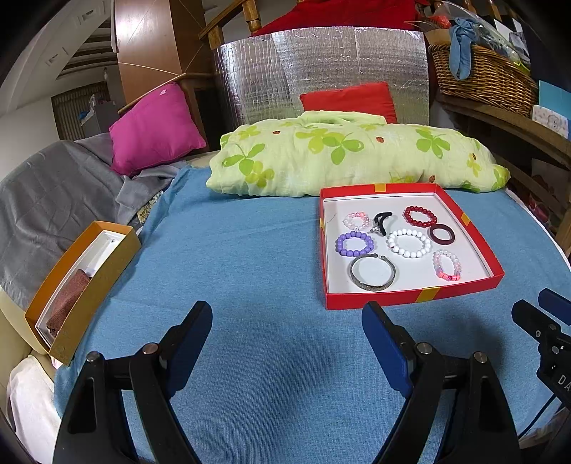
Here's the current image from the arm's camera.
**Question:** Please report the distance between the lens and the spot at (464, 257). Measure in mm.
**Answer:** 255 millimetres

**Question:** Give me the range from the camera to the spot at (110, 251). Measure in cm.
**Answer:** 42.7 centimetres

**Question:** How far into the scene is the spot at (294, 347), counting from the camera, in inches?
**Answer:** 8.8 inches

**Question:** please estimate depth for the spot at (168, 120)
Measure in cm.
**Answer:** 63.5 centimetres

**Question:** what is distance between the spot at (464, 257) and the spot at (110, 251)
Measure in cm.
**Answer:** 74.3 centimetres

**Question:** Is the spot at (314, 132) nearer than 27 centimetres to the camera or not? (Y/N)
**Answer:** N

